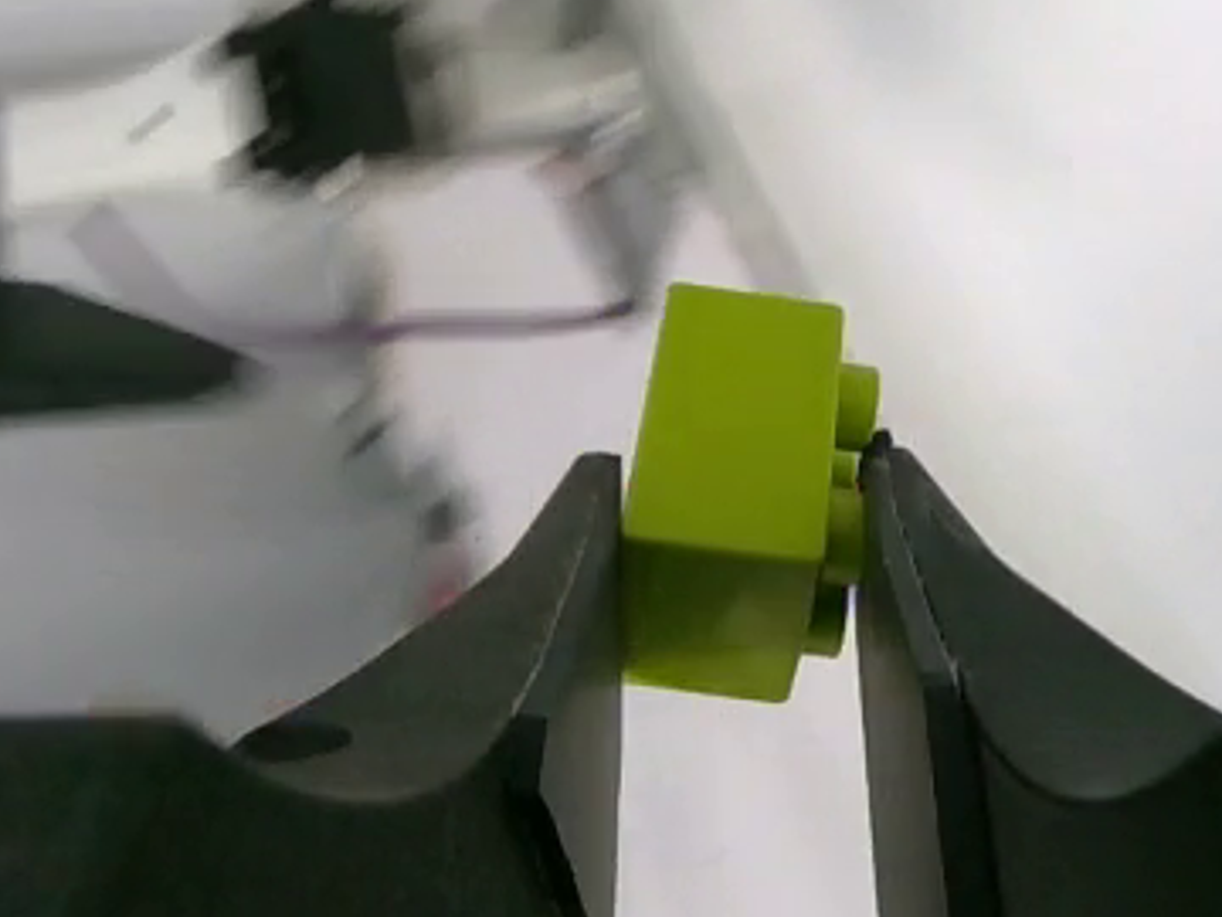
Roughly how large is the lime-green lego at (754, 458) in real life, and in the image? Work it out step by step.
Actual span ≈ 4.0 cm
Edge pixels: (723, 695), (776, 298)
Apparent span = √((776 - 723)² + (695 - 298)²) = 401 px
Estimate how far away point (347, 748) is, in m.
0.070
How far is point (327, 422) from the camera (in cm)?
142.6
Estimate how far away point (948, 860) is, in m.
0.079
